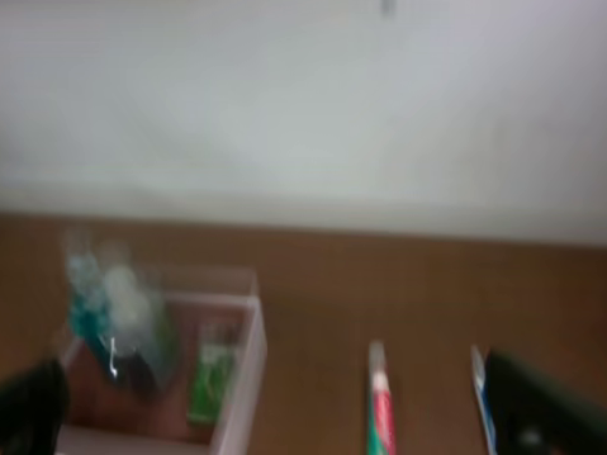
Which way do you tap the green packet at (218, 347), right or left in this view, to close the gap between it and the toothpaste tube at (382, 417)? Answer: right
After mirroring the image horizontally, which of the two has the larger x coordinate, the green packet at (218, 347) or the toothpaste tube? Answer: the green packet
If the photo were a map with north at the top, would the toothpaste tube be south of the green packet at (218, 347)? Answer: yes
